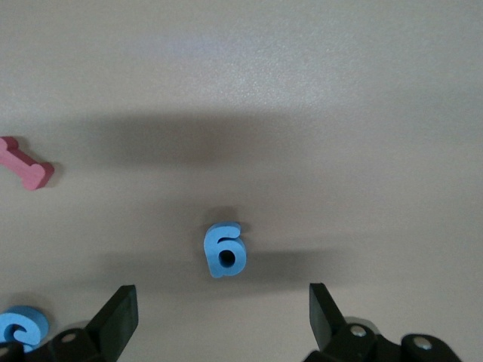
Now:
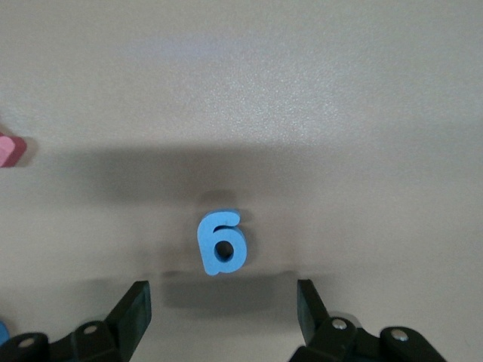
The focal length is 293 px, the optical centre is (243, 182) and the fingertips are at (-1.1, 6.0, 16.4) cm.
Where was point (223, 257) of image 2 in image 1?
[226, 263]
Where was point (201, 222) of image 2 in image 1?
[206, 235]
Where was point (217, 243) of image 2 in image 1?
[221, 252]
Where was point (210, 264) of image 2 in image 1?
[214, 269]
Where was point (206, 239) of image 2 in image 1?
[211, 248]
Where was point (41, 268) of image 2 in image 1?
[70, 269]
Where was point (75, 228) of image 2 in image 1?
[99, 238]
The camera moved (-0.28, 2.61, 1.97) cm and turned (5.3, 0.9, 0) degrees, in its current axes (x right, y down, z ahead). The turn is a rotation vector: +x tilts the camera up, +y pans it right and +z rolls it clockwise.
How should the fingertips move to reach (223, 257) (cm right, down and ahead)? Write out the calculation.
Match in image 1: (226, 263)
Lens distortion: small
Without the rotation = (226, 263) rotated by (-5.3, -0.9, 0) degrees = (221, 293)
Disparity in y = 293 - 257 = 36 px
Pixels from centre = 293 - 182 = 111 px
Depth = (focal length · move down - pixels from centre · move ahead) / disparity = (293 · 2.61 - 111 · 1.97) / 36 = (764.73 - 218.67) / 36 = 546.06 / 36 = 15.2 cm
Right of the camera = (x - centre x) · depth / focal length = (223 - 243) · 15.2 / 293 = -1.0 cm
Down from the camera = (y - centre y) · depth / focal length = (257 - 182) · 15.2 / 293 = 3.9 cm
From the fingertips = (right, down, depth) - fingertips = (-1.0, 3.9, 15.2) - (-1.1, 6.0, 16.4) = (0.1, -2.1, -1.2) cm
Between the fingers? no
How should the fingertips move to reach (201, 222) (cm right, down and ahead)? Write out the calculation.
Match in image 1: (206, 235)
Lens distortion: small
Without the rotation = (206, 235) rotated by (-5.3, -0.9, 0) degrees = (200, 264)
Disparity in y = 264 - 222 = 42 px
Pixels from centre = 264 - 182 = 82 px
Depth = (focal length · move down - pixels from centre · move ahead) / disparity = (293 · 2.61 - 82 · 1.97) / 42 = (764.73 - 161.54) / 42 = 603.19 / 42 = 14.4 cm
Right of the camera = (x - centre x) · depth / focal length = (201 - 243) · 14.4 / 293 = -2.1 cm
Down from the camera = (y - centre y) · depth / focal length = (222 - 182) · 14.4 / 293 = 2.0 cm
From the fingertips = (right, down, depth) - fingertips = (-2.1, 2.0, 14.4) - (-1.1, 6.0, 16.4) = (-1.0, -4.0, -2.0) cm
Between the fingers? no
